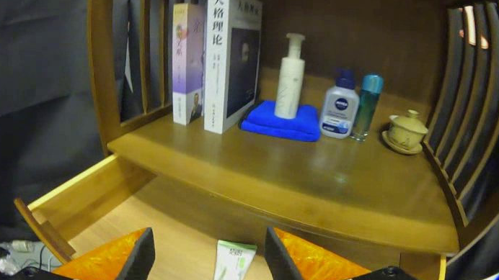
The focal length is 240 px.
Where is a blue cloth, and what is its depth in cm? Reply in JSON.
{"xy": [297, 128], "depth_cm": 37.6}
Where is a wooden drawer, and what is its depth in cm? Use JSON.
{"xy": [114, 200], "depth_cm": 34.2}
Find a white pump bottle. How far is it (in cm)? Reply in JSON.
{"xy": [293, 63], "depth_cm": 39.5}
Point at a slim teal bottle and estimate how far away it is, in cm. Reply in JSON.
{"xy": [371, 91], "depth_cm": 34.1}
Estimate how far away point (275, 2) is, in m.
0.438
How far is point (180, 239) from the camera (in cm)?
30.1
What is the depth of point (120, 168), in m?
0.346
